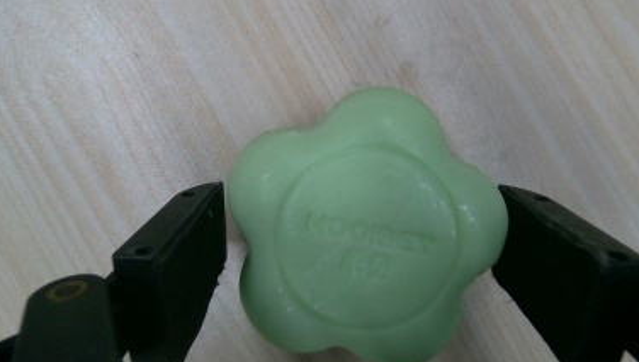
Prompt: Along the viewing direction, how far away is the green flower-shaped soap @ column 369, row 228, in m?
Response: 0.076 m

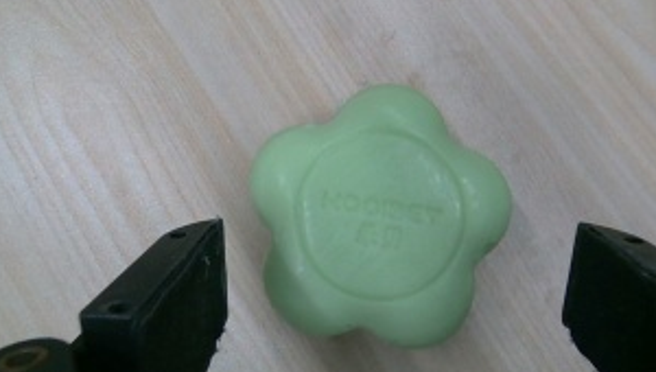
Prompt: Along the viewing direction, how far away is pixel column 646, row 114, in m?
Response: 0.147 m

